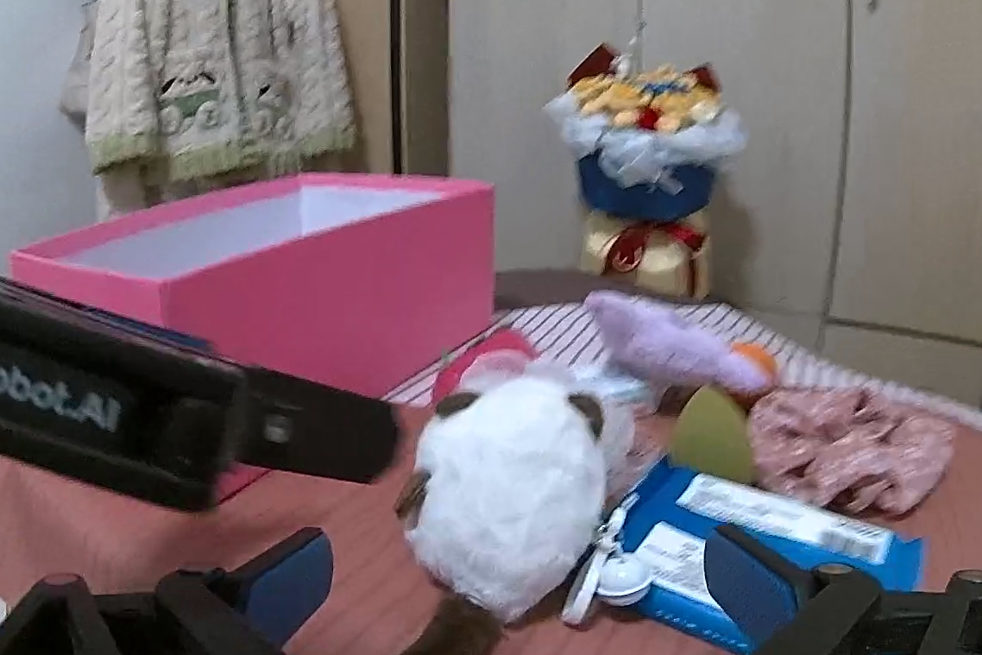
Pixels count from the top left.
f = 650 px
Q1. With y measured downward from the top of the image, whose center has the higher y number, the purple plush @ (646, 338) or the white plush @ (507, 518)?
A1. the white plush

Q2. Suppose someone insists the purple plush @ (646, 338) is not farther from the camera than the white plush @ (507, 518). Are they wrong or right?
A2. wrong

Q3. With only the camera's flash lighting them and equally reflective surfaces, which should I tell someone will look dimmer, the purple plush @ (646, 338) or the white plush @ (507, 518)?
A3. the purple plush

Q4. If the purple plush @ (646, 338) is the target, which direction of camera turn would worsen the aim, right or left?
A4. left

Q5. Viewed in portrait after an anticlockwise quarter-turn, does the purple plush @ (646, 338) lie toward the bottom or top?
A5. top

